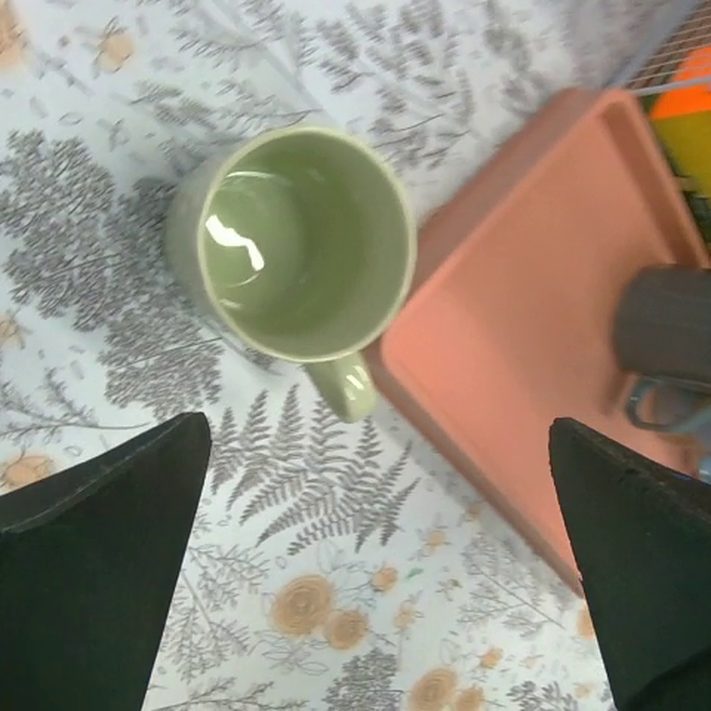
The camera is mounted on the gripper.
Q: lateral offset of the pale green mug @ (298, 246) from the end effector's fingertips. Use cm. left 4.3 cm
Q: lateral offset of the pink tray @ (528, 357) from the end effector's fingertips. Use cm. right 9.5 cm
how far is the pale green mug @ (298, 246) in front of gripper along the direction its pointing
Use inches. 6.1 in
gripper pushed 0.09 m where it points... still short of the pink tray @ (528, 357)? yes
